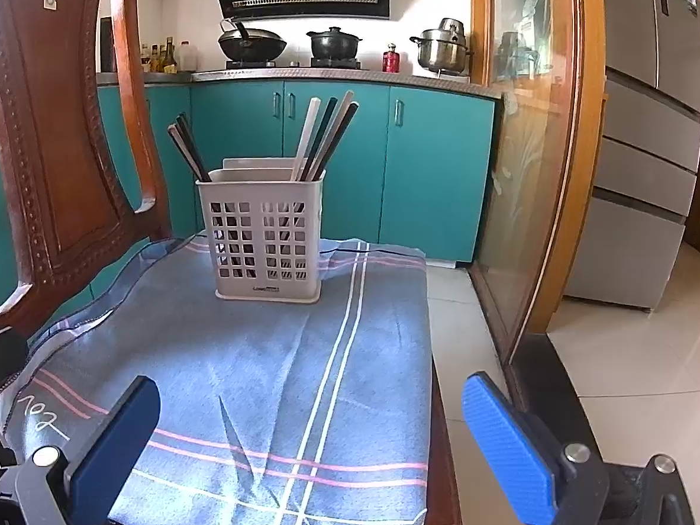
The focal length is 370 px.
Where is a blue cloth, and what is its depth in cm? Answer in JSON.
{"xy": [284, 457], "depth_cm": 24.6}
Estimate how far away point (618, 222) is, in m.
1.090
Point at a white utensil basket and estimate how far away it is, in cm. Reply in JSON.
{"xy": [261, 219], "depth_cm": 40.5}
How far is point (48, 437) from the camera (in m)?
0.227
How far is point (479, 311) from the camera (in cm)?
125.6
